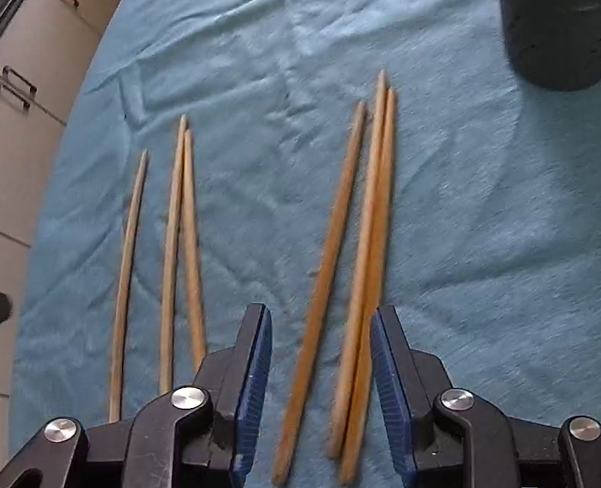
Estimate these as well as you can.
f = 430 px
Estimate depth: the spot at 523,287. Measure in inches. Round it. About 8 inches.
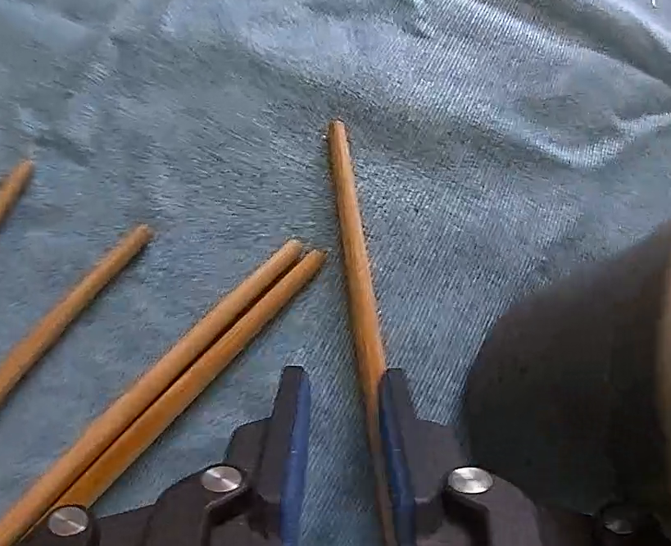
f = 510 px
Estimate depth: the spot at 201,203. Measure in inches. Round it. About 6 inches.
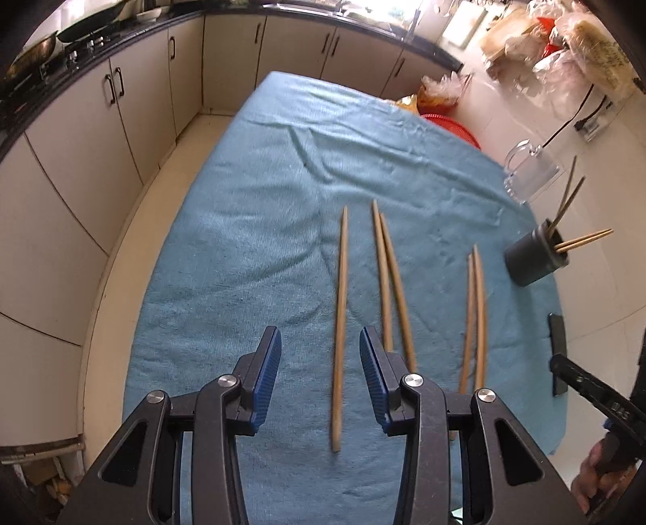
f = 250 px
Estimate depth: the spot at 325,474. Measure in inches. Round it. About 6 inches.
